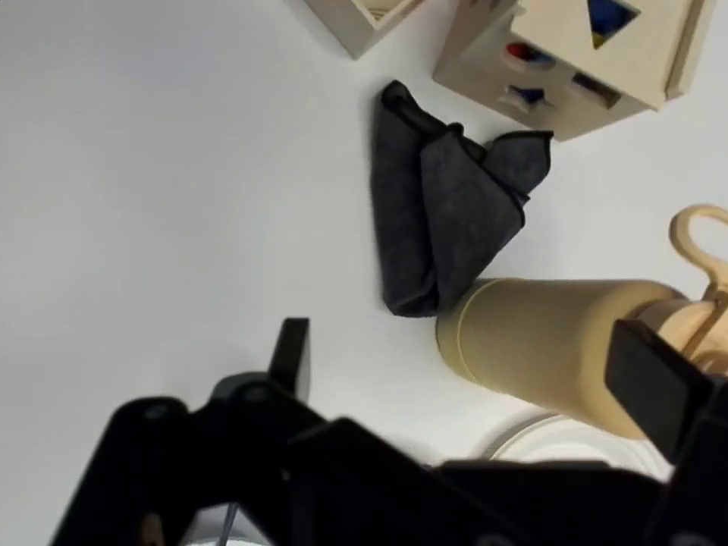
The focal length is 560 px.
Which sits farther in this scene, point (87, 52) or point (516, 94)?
point (516, 94)

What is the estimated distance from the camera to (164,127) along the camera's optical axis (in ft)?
1.403

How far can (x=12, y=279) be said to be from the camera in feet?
1.307

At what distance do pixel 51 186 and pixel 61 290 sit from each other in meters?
0.077

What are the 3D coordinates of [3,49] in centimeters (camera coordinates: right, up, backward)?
(-26.1, 16.1, -39.8)

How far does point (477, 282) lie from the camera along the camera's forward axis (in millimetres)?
472

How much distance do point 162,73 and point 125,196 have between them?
9.9 cm

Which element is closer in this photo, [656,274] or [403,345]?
[403,345]

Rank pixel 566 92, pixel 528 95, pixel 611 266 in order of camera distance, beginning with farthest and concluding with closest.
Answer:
pixel 611 266
pixel 528 95
pixel 566 92

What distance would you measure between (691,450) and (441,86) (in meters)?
0.443

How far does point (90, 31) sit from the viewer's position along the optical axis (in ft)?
1.357

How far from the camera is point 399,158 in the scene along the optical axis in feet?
1.496

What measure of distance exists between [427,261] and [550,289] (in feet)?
0.402

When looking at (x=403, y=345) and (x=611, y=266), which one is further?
(x=611, y=266)

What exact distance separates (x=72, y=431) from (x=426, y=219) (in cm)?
31.8

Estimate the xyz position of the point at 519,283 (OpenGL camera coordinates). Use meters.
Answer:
(0.112, -0.008, -0.404)

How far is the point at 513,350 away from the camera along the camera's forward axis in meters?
0.365

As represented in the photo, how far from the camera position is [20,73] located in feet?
1.316

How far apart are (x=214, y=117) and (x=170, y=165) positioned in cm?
5.2

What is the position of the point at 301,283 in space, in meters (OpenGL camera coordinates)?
(-0.051, -0.008, -0.455)

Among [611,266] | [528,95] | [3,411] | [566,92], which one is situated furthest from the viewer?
[611,266]

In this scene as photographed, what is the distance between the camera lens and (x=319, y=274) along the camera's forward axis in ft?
1.508

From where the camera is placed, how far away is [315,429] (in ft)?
0.317
